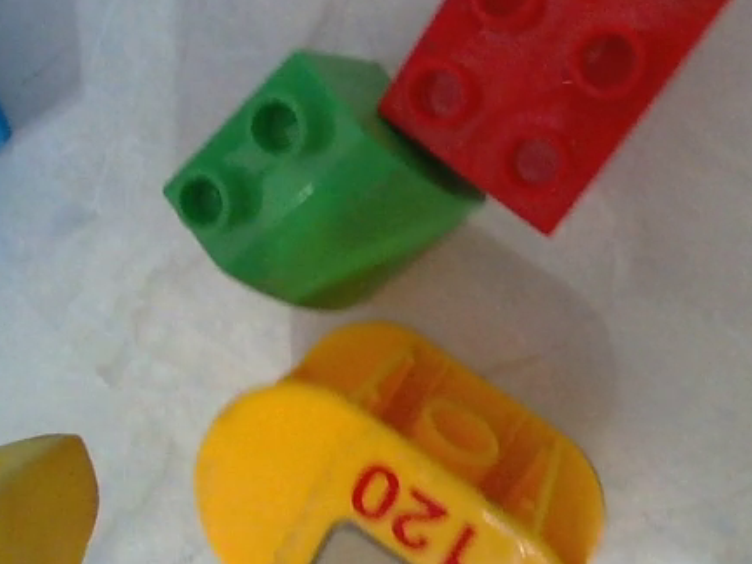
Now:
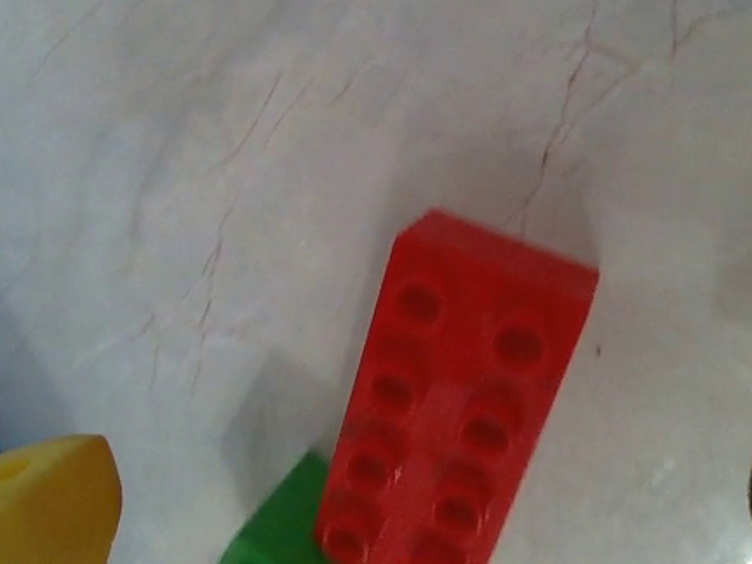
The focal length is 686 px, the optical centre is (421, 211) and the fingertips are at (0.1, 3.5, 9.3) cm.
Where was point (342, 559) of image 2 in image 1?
[423, 122]
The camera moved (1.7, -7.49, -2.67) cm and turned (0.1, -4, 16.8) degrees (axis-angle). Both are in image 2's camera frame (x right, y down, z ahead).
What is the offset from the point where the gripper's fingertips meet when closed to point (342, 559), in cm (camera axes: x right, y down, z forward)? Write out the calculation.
In image 1: (423, 122)
Lens distortion: small
Without the rotation = (423, 122) rotated by (-0.1, 4, -16.8) degrees = (445, 119)
Shift in y = 119 - 559 = -440 px
Pixels from centre = 119 - 211 = -92 px
Depth = (focal length * move down - pixels from centre * move ahead) / shift = (686 * (-7.49) - (-92) * (-2.67)) / (-440) = (-5138.14 - 245.64) / (-440) = -5383.78 / (-440) = 12.2 cm
Right of the camera = (x - centre x) * depth / focal length = (342 - 421) * 12.2 / 686 = -1.4 cm
Down from the camera = (y - centre y) * depth / focal length = (559 - 211) * 12.2 / 686 = 6.2 cm
From the fingertips = (right, down, depth) - fingertips = (-1.4, 6.2, 12.2) - (0.1, 3.5, 9.3) = (-1.5, 2.7, 2.9) cm
Between the fingers? no
